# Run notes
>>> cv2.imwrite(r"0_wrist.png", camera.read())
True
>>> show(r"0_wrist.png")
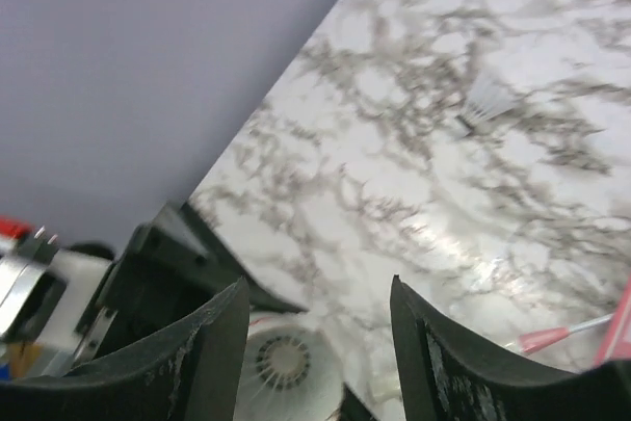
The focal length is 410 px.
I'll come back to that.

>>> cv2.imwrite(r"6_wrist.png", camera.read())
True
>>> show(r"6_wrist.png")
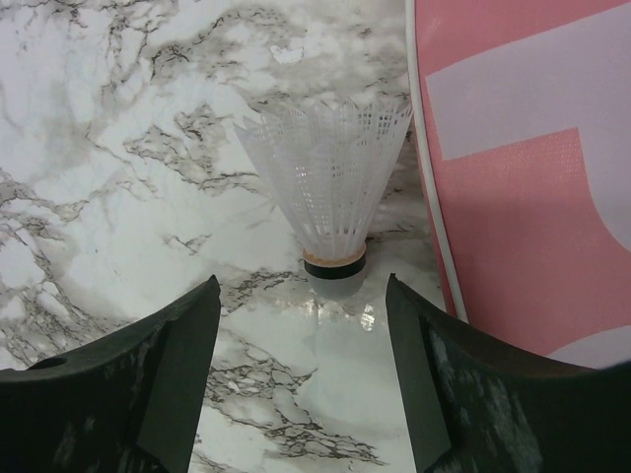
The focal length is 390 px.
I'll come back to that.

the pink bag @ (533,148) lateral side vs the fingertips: right
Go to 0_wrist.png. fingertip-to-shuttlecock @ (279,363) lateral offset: 2.4 cm left
